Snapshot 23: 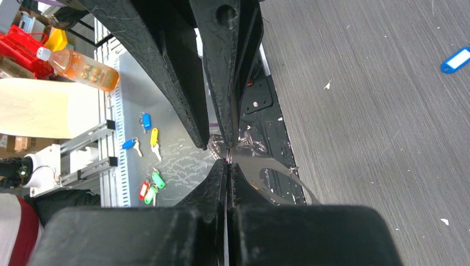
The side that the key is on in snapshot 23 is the left.
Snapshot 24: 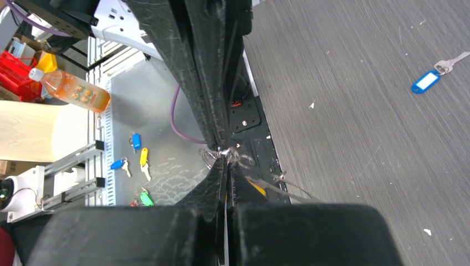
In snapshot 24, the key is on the left.
